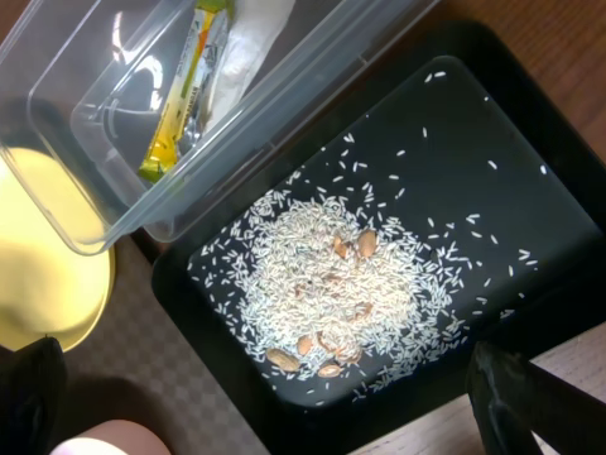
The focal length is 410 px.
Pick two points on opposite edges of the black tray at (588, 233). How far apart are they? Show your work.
Physical size ~ 28.9 cm
Edges: (229, 393), (577, 135)
Size in pixels = sqrt((577 - 229)**2 + (393 - 135)**2) = 433 px
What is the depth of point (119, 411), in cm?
37.3
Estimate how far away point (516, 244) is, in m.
0.261
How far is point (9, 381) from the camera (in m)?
0.074
